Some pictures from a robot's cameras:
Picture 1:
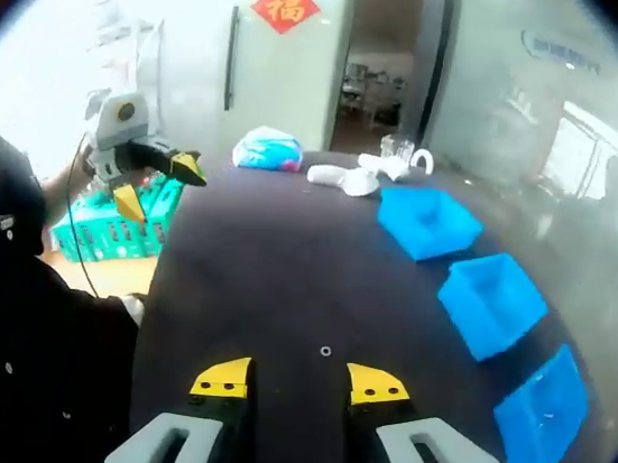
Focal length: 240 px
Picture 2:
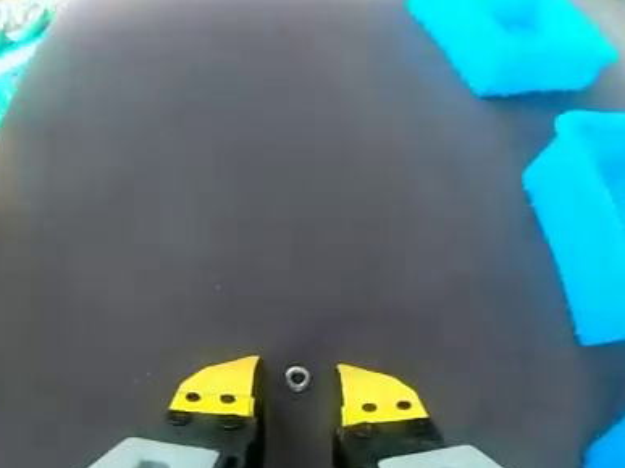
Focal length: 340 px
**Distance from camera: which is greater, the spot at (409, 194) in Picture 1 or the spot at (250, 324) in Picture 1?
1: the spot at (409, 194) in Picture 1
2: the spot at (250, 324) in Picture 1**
1

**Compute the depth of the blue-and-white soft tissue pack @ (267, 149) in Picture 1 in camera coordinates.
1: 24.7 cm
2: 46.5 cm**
2

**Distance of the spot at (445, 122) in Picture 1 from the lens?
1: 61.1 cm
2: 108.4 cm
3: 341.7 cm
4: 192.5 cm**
1

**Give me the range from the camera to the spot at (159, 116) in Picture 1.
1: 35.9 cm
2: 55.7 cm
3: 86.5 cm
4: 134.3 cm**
4

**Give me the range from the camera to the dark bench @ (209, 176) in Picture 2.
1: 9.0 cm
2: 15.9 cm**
2

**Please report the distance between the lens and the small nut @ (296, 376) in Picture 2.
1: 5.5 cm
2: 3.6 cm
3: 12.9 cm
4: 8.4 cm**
3

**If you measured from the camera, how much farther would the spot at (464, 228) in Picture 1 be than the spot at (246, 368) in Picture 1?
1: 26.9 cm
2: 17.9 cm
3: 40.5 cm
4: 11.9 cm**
1

